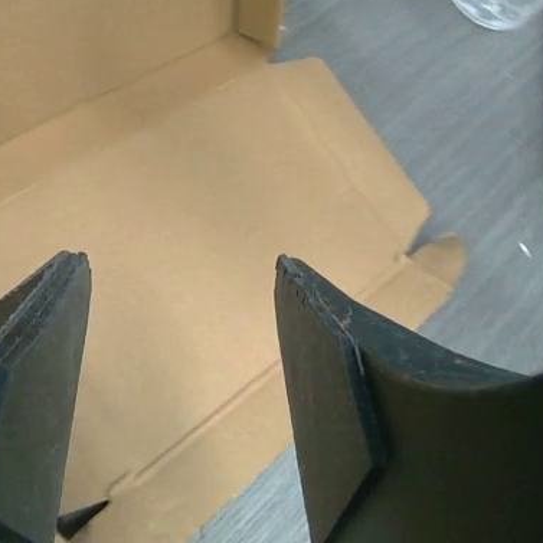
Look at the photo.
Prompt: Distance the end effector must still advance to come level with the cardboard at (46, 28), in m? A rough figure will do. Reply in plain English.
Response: Measured along the approach axis, the fingertips are short of the cardboard at (46, 28) by 0.14 metres.

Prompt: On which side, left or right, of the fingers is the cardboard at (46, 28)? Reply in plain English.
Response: In the photo, the cardboard at (46, 28) is found to the left of the gripper.

